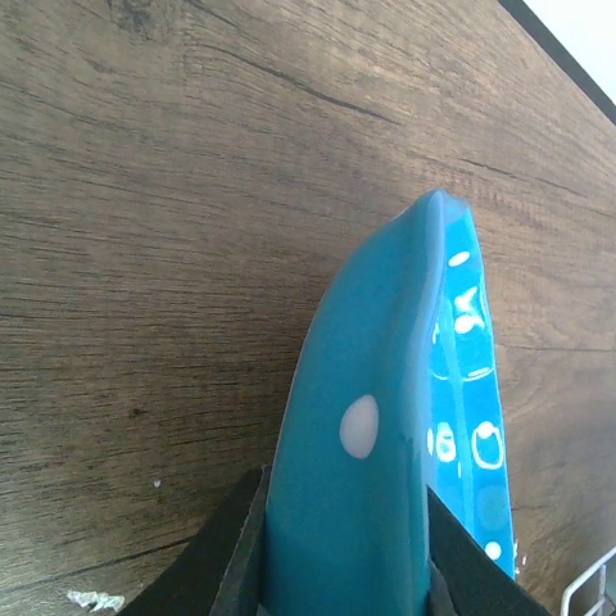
Compute the x-y correction (tool frame, no approach) needed to point the gripper at the dish rack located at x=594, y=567. Give it in cm.
right 19.6 cm, then down 25.2 cm
How far in front of the end effector tip, along its axis, is the dish rack (cm)?
18.1 cm
